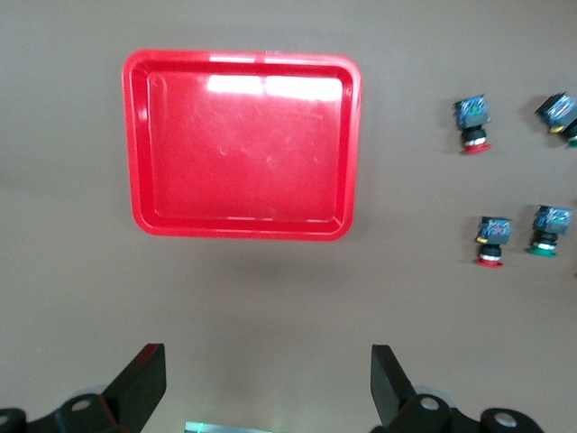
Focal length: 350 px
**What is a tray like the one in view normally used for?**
Holding or carrying items

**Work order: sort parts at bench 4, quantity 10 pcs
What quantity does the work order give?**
10 pcs

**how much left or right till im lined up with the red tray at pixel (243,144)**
Left by 2.4 inches

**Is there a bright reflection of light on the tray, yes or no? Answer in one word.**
Yes

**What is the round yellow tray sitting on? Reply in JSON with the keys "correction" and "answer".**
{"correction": "The tray is red and rectangular, not round and yellow.", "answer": "a plain grey surface"}

